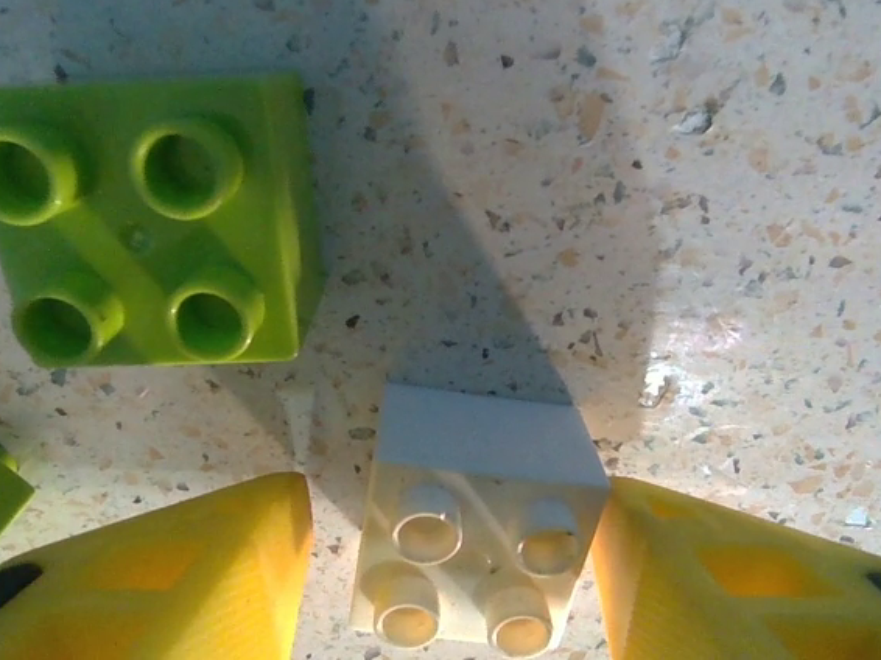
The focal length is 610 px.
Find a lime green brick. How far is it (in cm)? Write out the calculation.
Pixel: (137, 224)
Edge pixels: (130, 81), (145, 364)
Size in pixels = √((145 − 130)² + (364 − 81)²) = 283 px
Physical size ≈ 3.1 cm
Depth = focal length × physical size ÷ size in pixels = 610 × 3.1 ÷ 283 = 6.7 cm
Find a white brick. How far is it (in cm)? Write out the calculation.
Pixel: (472, 536)
Edge pixels: (367, 512), (594, 539)
Size in pixels = √((594 − 367)² + (539 − 512)²) = 229 px
Physical size ≈ 3.0 cm
Depth = focal length × physical size ÷ size in pixels = 610 × 3.0 ÷ 229 = 8.0 cm
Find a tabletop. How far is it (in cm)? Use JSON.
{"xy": [752, 147], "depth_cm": 8.1}
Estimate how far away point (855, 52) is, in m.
0.08
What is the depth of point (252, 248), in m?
0.07
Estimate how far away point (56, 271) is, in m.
0.07
